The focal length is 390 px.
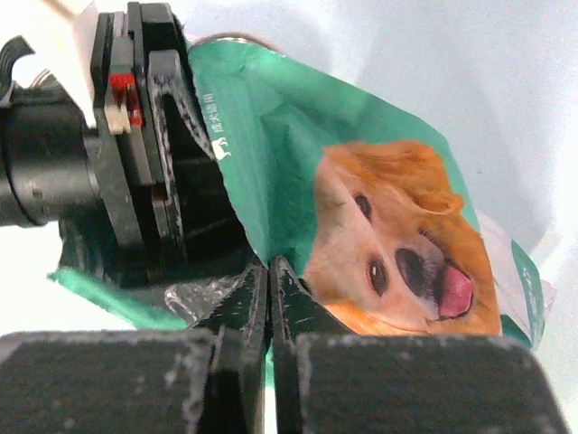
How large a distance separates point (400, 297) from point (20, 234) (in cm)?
44.2

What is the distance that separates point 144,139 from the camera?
0.14m

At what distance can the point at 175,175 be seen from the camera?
15.3cm

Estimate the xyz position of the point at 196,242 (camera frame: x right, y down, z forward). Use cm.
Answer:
(-4.2, 1.2, 17.4)

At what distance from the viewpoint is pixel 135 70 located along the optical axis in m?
0.13

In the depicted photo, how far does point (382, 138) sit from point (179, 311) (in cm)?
11.9

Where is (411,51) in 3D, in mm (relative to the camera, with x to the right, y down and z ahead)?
(130, -176, 420)

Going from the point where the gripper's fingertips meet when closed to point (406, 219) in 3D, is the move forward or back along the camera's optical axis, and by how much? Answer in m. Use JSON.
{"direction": "forward", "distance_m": 0.030}

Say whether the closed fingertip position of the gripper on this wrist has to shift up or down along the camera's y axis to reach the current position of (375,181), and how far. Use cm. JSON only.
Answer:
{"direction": "up", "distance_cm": 3.4}

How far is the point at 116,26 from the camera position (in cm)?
14.6

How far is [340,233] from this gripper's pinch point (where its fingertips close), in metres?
0.03

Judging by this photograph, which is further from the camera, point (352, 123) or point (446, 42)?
point (446, 42)

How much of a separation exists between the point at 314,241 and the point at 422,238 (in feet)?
0.19

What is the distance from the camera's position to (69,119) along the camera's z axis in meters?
0.14

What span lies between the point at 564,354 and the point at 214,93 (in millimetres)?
431

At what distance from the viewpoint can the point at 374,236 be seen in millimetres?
167

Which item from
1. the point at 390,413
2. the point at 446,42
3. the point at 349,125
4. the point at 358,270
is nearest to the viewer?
the point at 390,413

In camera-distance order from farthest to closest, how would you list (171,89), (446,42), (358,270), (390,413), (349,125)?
(446,42) → (349,125) → (358,270) → (171,89) → (390,413)

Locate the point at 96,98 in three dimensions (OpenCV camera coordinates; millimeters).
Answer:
(-62, -38, 121)

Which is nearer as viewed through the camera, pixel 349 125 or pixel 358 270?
pixel 358 270

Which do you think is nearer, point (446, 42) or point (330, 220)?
point (330, 220)

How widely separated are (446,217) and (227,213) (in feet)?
0.34

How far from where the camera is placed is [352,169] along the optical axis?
6.90 inches

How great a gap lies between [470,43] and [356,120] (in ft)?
1.05

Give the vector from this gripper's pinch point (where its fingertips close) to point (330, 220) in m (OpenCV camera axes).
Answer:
(0.024, -0.017, 0.008)

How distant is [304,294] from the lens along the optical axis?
0.10 metres

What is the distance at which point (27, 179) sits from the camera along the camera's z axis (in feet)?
0.47
